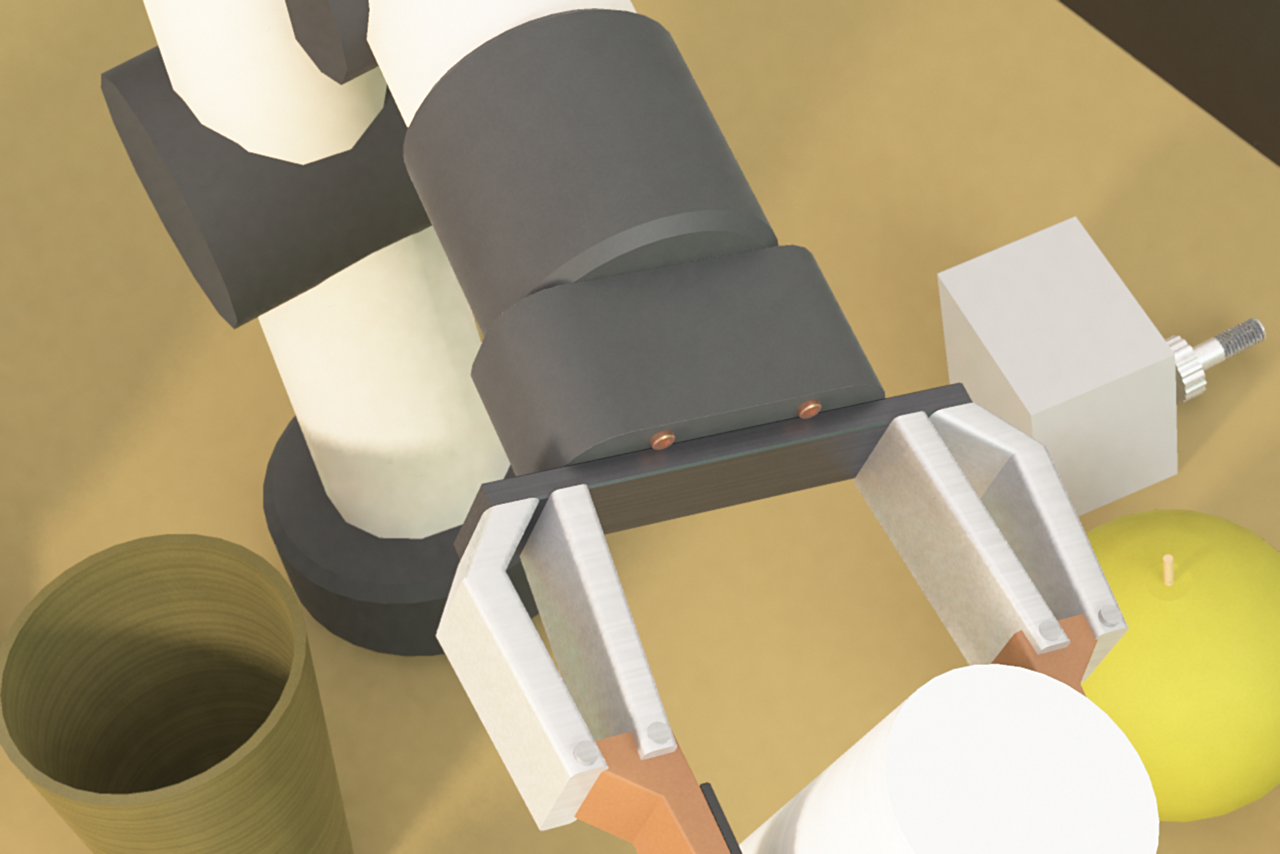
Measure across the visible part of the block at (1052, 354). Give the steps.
True span ≈ 8.4 cm
Edge pixels: (981, 256), (1147, 486)
Span in pixels = √((1147 - 981)² + (486 - 256)²) = 284 px
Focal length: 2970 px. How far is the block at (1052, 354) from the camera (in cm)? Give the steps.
Distance from the camera = focal length · true span / span in pixels = 2970 · 8.4 / 284 = 87.8 cm
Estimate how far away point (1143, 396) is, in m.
0.84
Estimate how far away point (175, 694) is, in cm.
81.7
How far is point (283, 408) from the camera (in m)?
0.94
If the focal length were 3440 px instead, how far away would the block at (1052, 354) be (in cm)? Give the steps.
Distance from the camera = focal length · true span / span in pixels = 3440 · 8.4 / 284 = 101.7 cm
